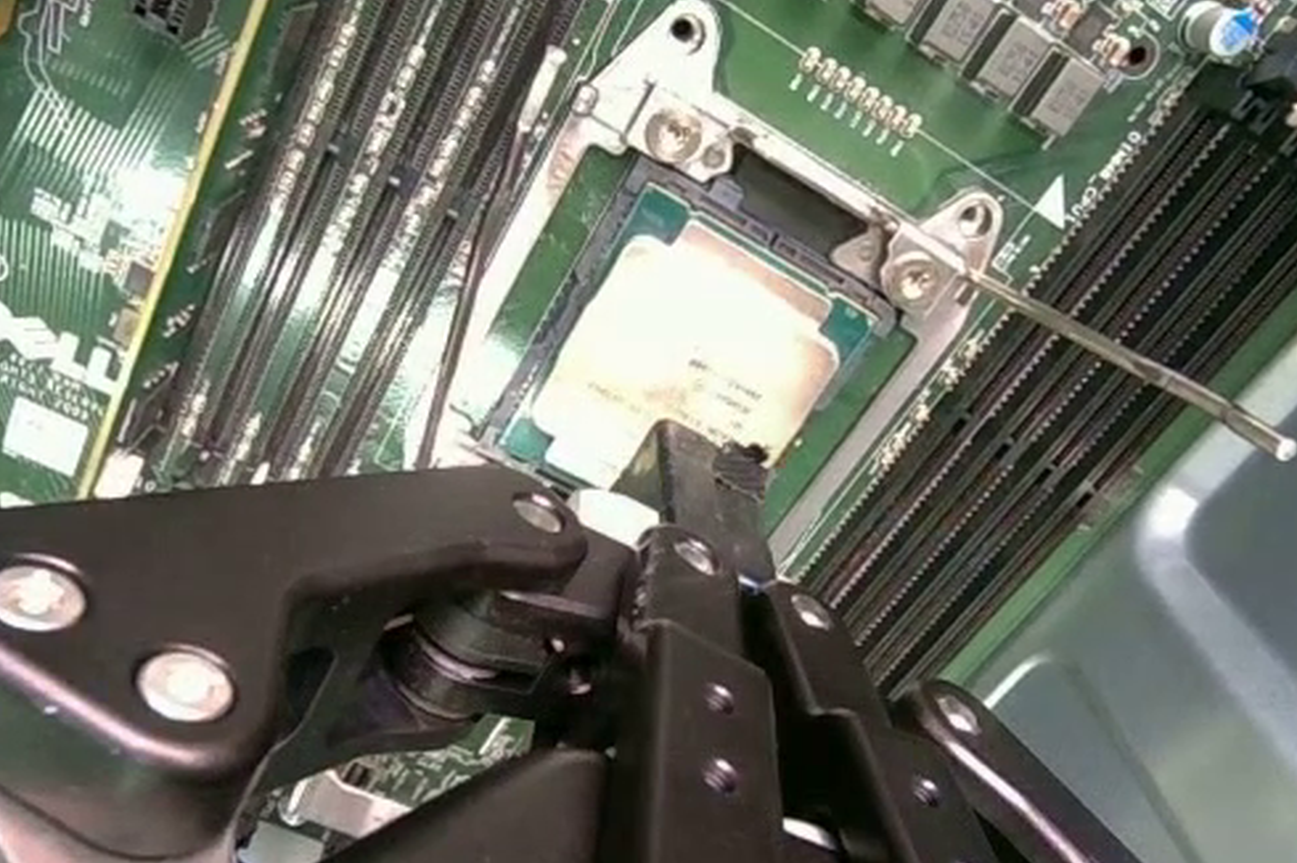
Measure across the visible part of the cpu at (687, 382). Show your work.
Actual size ≈ 4.2 cm
Edge pixels: (582, 316), (785, 445)
Size in the image = √((785 − 582)² + (445 − 316)²) = 241 px
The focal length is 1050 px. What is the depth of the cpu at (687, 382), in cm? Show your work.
Distance from the camera = focal length × actual size / size in the image = 1050 × 4.2 / 241 = 18.3 cm
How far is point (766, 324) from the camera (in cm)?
17.4
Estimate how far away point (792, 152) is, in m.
0.162
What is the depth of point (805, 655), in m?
0.117
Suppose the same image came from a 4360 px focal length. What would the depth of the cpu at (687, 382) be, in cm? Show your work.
Distance from the camera = focal length × actual size / size in the image = 4360 × 4.2 / 241 = 76.0 cm
